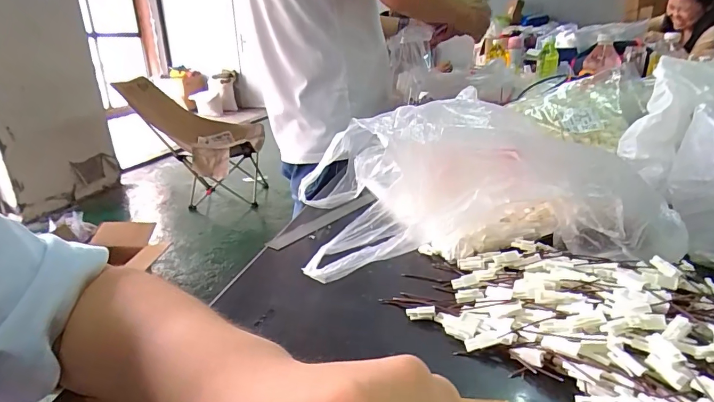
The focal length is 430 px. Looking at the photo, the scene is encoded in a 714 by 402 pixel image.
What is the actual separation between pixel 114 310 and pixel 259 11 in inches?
37.54

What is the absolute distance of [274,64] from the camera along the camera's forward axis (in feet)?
3.510

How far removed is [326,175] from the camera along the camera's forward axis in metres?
0.969

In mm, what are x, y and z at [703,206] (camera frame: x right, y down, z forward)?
(376, 6, 467)

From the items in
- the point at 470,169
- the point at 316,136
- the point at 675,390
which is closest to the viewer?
the point at 675,390

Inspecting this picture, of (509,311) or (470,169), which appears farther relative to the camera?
(470,169)

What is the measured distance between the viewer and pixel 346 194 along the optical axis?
681mm

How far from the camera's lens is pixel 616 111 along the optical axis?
2.441 feet

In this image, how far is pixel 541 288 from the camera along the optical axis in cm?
36.8

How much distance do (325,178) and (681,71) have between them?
65.8 centimetres

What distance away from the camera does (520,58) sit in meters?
2.140

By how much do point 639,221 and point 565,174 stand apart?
0.085m

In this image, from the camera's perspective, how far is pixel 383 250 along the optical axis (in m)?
0.423

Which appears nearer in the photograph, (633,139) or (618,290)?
(618,290)

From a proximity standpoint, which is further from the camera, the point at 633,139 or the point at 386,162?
the point at 633,139

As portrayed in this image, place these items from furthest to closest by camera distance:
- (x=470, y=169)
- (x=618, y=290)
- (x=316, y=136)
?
(x=316, y=136)
(x=470, y=169)
(x=618, y=290)

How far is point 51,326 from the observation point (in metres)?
0.263

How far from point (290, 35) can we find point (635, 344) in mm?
920

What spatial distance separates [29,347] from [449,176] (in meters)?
0.340

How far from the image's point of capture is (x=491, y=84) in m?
1.021

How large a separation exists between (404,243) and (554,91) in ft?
1.704

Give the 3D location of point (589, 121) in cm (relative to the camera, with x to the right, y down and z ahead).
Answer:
(38.4, -13.1, 70.8)

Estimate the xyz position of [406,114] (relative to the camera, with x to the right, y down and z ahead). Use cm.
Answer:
(5.3, -9.3, 46.4)
